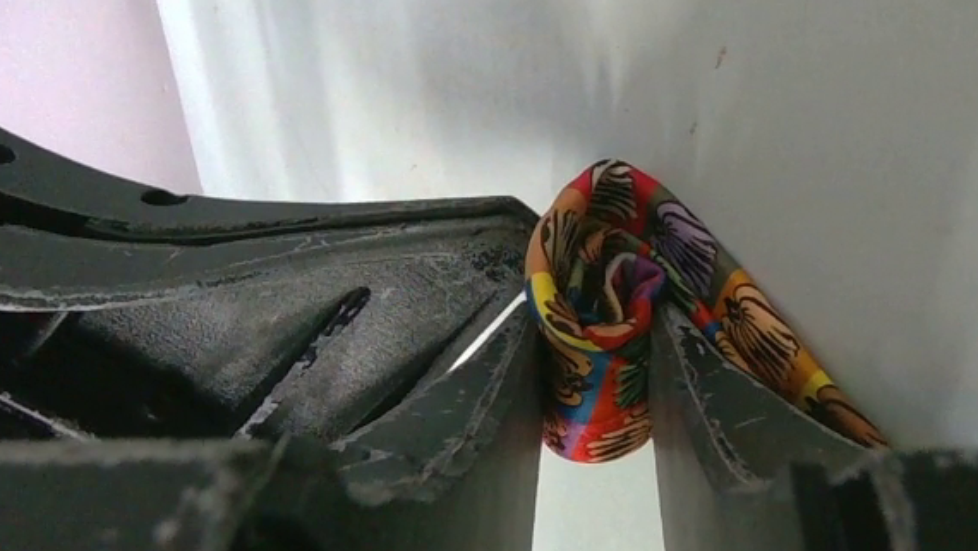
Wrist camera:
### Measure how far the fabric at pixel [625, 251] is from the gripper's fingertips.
Roughly 17 mm

